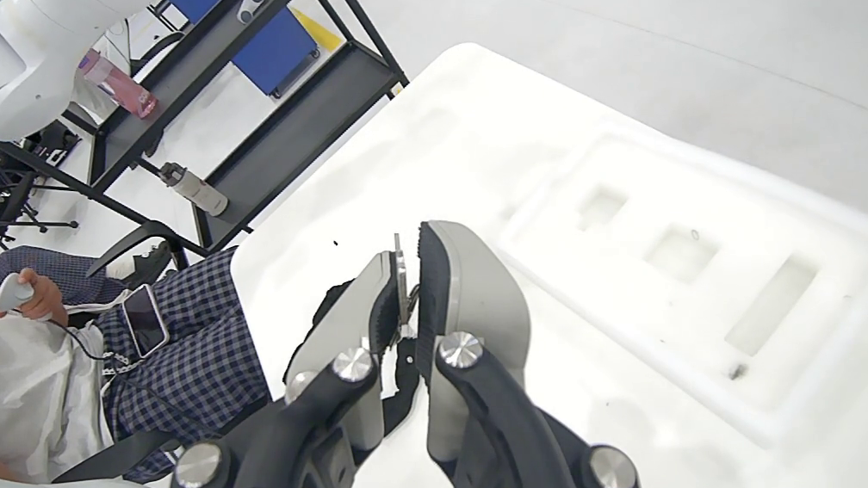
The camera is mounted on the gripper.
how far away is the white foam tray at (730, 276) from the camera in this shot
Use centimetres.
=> Roughly 35.5cm.
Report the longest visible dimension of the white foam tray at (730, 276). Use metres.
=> I'd guess 0.310m.
